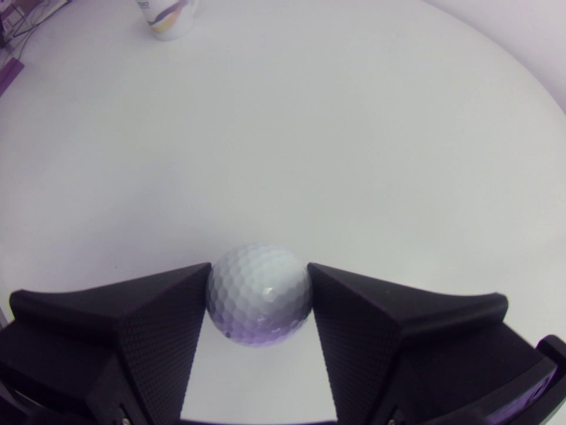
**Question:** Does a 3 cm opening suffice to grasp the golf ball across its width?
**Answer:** No

